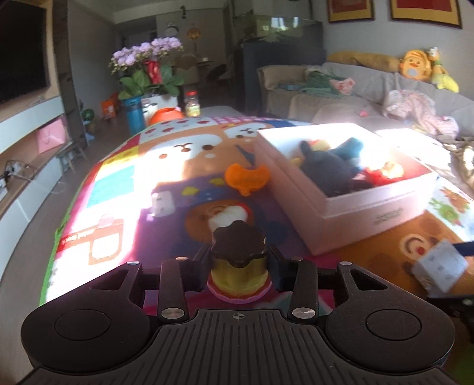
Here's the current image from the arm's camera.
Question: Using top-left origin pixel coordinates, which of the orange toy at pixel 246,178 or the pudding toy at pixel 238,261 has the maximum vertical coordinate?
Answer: the pudding toy

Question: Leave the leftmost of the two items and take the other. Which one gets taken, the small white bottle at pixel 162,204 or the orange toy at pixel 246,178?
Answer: the orange toy

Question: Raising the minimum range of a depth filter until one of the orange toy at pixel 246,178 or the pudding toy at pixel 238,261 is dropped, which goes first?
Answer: the pudding toy

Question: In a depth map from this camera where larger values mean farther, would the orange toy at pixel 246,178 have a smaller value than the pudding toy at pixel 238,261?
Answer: no

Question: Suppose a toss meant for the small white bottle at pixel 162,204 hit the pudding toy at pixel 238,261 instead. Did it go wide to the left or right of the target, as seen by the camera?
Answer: right

